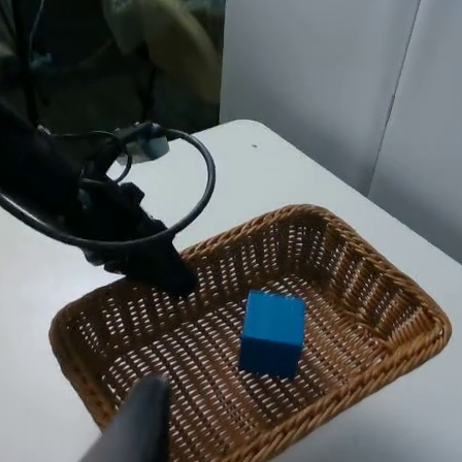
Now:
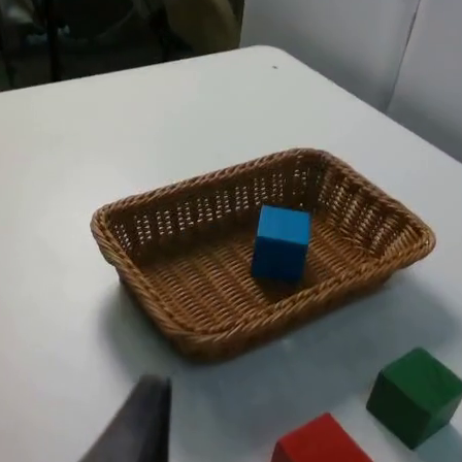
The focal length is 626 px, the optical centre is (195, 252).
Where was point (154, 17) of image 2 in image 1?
[134, 52]
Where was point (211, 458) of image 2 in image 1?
out of view
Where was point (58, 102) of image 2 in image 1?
hidden
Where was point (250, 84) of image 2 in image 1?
[229, 167]
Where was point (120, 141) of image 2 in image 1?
hidden
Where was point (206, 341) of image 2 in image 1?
out of view
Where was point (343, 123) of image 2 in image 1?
hidden
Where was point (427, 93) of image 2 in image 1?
[409, 174]
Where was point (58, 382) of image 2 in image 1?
out of view
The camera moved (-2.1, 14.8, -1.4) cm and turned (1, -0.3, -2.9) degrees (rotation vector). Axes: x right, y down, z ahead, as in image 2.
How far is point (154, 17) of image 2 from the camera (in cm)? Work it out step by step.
Match in image 1: (134, 52)
Lens distortion: small
With the camera's turn undone = (134, 52) rotated by (-1, 0.3, 2.9) degrees = (147, 61)
Parallax in y = 61 - 17 = 44 px
Pixels from centre = 61 - 252 = -191 px
Depth = (focal length × move down - pixels from centre × move ahead) / parallax = (626 × 14.8 - (-191) × (-1.4)) / 44 = (9264.8 - 267.4) / 44 = 8997.4 / 44 = 204.5 cm
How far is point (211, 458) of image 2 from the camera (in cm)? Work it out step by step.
Match in image 1: out of view, so can't triangulate
Depth ≈ 47.7 cm
